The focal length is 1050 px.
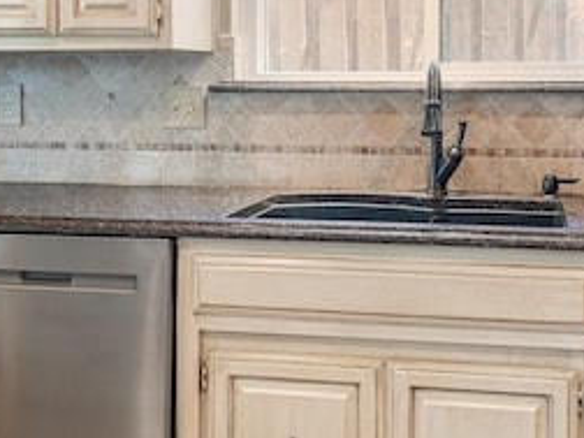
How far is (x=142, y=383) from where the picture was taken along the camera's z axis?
228 centimetres

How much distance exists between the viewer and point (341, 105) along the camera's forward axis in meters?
2.85

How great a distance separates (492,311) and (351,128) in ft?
2.83

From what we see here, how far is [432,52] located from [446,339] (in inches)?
37.6

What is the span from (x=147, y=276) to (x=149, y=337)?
0.42 ft

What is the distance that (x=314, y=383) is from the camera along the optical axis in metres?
2.23

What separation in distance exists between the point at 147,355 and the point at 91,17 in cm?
89

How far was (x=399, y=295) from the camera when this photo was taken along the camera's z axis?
2.17m

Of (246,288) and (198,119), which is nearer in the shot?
(246,288)

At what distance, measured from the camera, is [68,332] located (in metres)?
2.29

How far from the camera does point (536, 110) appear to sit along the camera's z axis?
9.04 ft

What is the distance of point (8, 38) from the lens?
2676mm

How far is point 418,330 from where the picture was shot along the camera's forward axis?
85.7 inches

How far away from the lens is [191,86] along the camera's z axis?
2920 millimetres

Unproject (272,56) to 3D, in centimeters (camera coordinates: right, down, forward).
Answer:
(-6, -46, 295)

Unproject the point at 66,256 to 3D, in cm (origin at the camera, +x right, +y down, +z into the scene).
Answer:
(-49, 8, 227)

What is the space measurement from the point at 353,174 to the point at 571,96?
1.98ft

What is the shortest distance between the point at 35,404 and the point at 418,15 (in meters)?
1.42

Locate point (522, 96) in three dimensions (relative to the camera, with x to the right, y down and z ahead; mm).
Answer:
(604, -323, 2755)

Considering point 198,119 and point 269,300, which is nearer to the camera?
point 269,300

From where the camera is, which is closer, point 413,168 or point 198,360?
point 198,360
